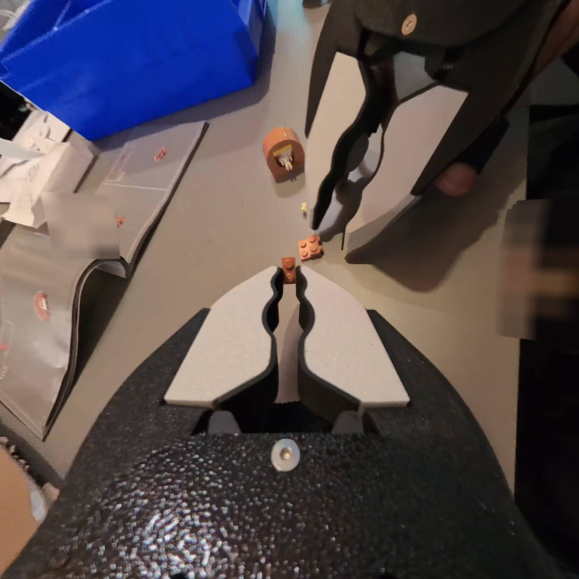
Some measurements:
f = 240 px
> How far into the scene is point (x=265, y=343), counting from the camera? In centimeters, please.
7.9
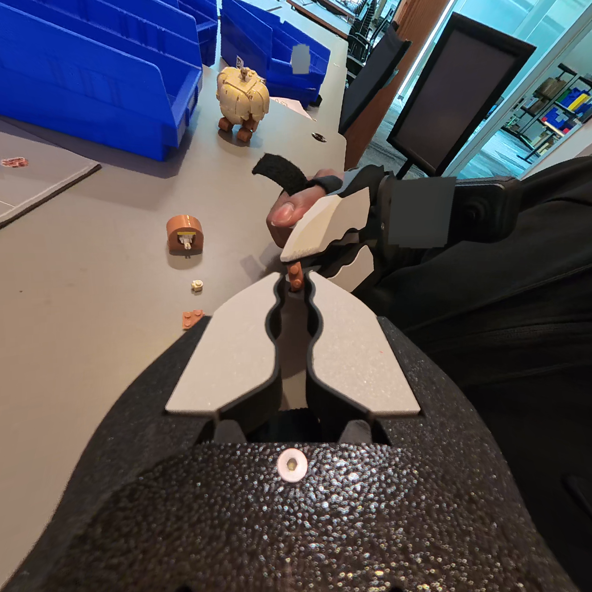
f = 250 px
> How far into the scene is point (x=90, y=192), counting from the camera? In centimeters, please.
25.1
